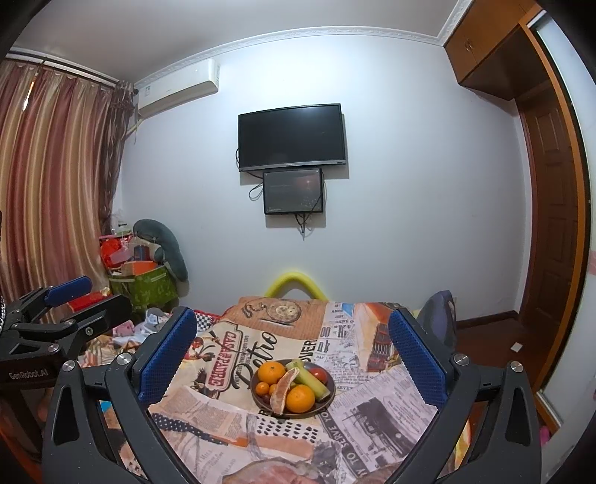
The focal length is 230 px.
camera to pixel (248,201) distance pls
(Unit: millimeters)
1580 millimeters
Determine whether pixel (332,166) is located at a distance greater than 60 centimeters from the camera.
yes
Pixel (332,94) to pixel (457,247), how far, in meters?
1.426 meters
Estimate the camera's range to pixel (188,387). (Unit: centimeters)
43.6 centimeters
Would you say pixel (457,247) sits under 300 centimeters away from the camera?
yes
